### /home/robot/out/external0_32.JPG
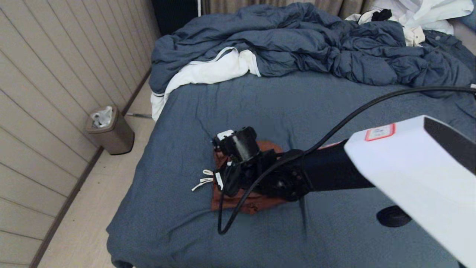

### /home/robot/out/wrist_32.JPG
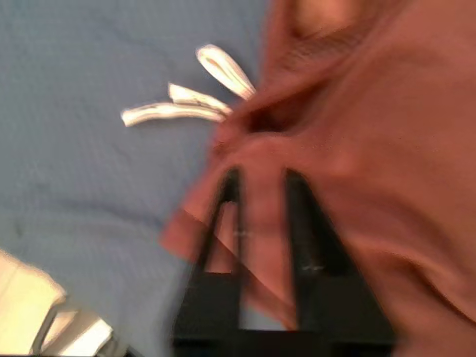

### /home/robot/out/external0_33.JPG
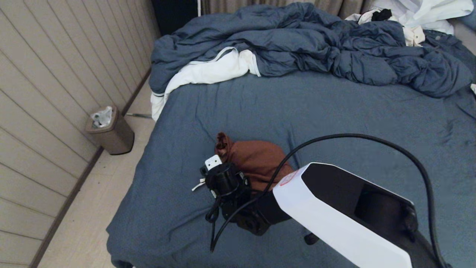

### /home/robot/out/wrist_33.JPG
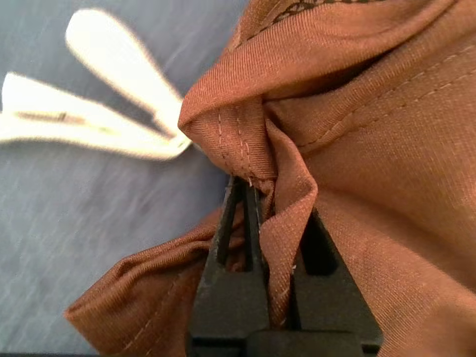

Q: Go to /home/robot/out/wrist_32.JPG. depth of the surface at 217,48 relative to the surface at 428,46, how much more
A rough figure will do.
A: approx. 67 millimeters
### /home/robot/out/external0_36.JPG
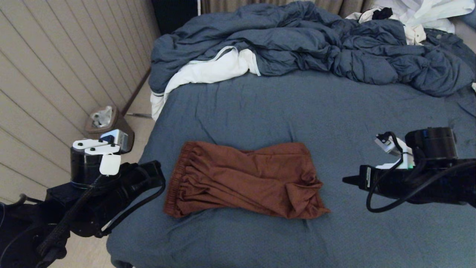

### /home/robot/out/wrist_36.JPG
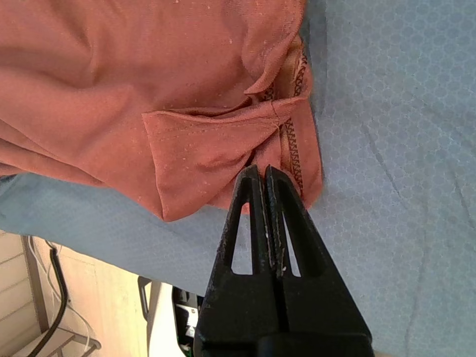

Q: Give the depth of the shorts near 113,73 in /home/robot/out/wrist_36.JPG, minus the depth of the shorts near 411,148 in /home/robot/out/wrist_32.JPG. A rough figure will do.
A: 93 millimeters
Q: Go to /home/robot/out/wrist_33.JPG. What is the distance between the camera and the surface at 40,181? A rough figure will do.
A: approx. 117 millimeters
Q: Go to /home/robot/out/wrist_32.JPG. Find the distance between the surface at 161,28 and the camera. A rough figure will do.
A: approx. 225 millimeters
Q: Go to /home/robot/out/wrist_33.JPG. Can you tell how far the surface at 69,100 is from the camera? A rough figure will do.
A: approx. 119 millimeters
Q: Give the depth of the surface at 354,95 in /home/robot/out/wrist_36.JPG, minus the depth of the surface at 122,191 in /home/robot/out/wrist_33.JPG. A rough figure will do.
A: 93 millimeters
